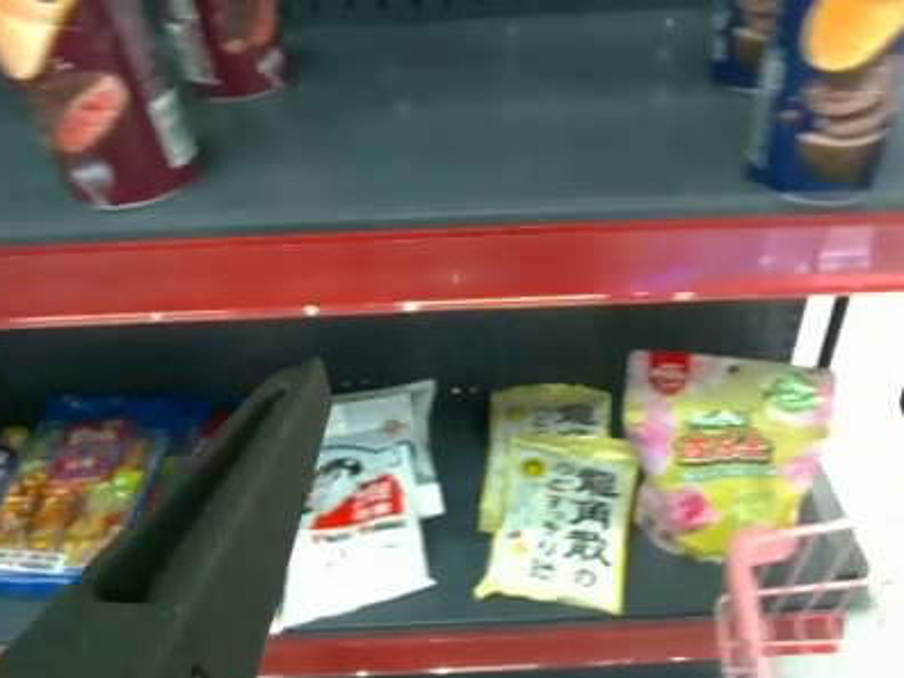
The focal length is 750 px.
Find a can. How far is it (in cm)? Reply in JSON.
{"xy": [71, 53], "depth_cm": 33.7}
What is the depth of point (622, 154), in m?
0.42
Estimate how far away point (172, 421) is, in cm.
81.7
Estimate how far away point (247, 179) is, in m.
0.41
